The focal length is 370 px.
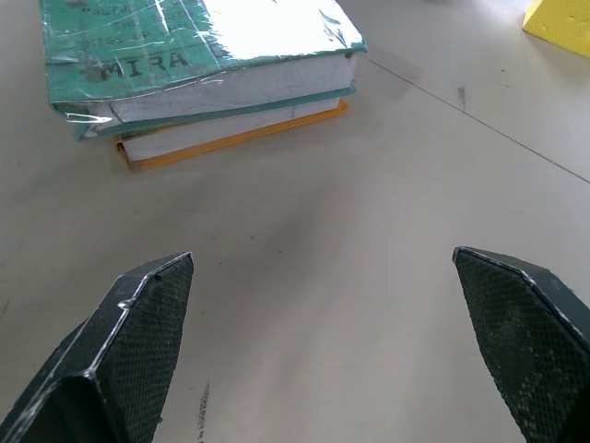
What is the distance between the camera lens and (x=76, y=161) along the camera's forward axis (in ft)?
0.644

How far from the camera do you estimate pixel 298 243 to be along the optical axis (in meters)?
0.194

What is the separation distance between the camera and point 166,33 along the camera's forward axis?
0.194 metres

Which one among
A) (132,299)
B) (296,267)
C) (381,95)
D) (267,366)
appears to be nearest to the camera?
(132,299)

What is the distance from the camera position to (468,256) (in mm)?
94

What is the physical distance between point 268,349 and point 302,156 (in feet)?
0.396

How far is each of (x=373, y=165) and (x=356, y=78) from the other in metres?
0.085

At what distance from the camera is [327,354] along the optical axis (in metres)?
0.163

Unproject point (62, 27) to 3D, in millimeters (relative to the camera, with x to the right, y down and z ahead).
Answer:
(-118, -101, 188)

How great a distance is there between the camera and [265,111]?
0.227 metres

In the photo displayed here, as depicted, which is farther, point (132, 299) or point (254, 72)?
point (254, 72)

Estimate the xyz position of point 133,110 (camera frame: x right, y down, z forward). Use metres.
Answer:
(-0.077, -0.054, 0.179)

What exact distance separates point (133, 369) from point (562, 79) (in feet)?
1.360

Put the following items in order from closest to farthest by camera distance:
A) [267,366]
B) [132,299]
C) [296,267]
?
1. [132,299]
2. [267,366]
3. [296,267]

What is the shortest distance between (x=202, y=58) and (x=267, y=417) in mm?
172

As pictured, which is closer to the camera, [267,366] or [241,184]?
[267,366]

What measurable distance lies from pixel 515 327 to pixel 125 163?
19.6cm

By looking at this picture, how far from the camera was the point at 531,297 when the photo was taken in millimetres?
69

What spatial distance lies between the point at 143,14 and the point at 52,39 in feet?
0.159

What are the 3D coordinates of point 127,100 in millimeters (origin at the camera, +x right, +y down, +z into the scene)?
(-77, -57, 173)

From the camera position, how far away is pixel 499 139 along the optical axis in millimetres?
271

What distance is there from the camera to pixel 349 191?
22.0 centimetres

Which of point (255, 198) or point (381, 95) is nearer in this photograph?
point (255, 198)
